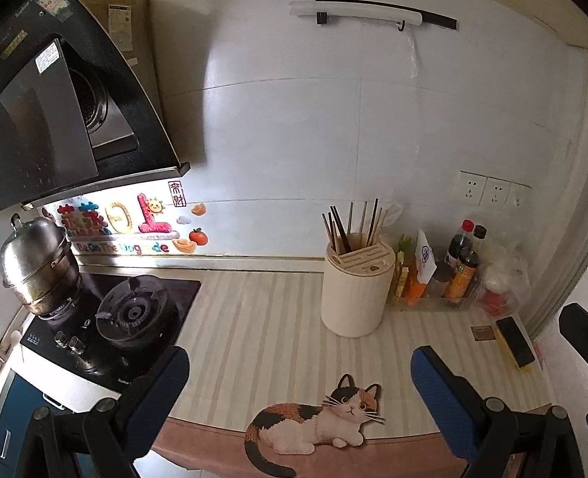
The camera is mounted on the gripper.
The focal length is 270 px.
The distance between the lens and the spot at pixel (x=353, y=458) is 13.5 inches.
The estimated depth of the spot at pixel (x=495, y=168) from the camera is 20.0 inches.
In this image, the depth of the spot at pixel (x=447, y=315) is roughly 23.6 inches.
The spot at pixel (x=353, y=458) and the spot at pixel (x=197, y=332) sit about 17.9 inches from each other.
The segment joining the spot at pixel (x=239, y=430) and the spot at pixel (x=335, y=341) has a length of 11.5 inches.
Of the spot at pixel (x=239, y=430) and the spot at pixel (x=335, y=341), the shallower in depth is the spot at pixel (x=239, y=430).
